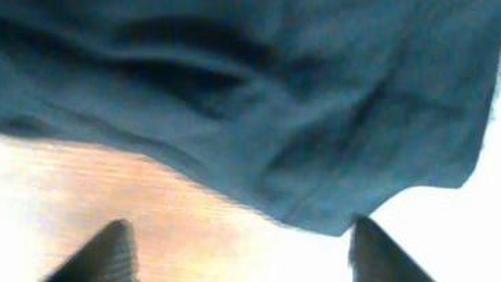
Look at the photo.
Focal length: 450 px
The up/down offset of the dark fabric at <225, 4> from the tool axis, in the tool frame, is 3.8 cm up.
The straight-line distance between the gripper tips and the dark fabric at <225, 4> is 6.6 cm.
